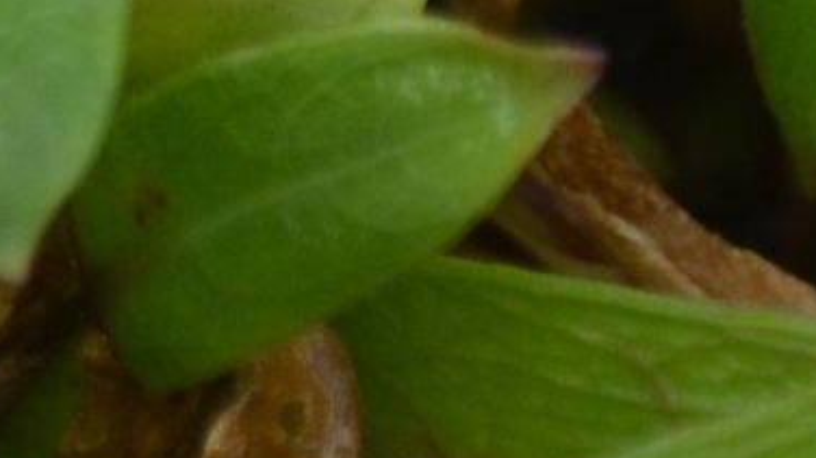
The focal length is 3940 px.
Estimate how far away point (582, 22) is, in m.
0.214
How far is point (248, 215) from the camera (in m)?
0.158
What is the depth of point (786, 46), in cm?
18.0
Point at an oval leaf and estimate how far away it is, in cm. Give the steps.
Pixel: (300, 181)
Opposite edges: (92, 285), (578, 55)
Size in the image = sqrt((578 - 92)^2 + (285 - 55)^2) = 538 px
Real size: about 2.1 cm
Distance = focal length * real size / size in the image = 3940 * 2.1 / 538 = 15.4 cm
